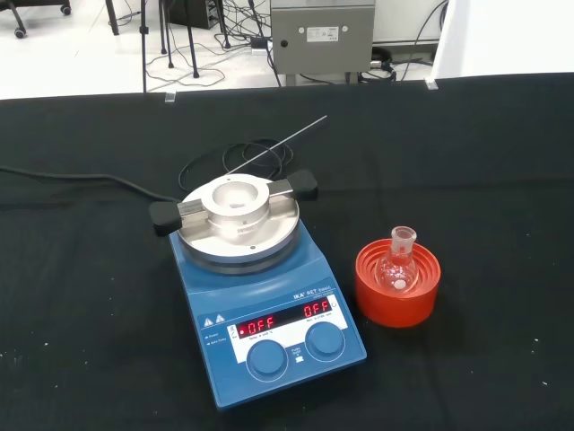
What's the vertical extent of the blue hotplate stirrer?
4.6 inches
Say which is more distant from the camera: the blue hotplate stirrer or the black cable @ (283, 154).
the black cable
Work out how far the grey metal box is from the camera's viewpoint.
91.7 inches
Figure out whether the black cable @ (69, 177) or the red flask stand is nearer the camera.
the red flask stand
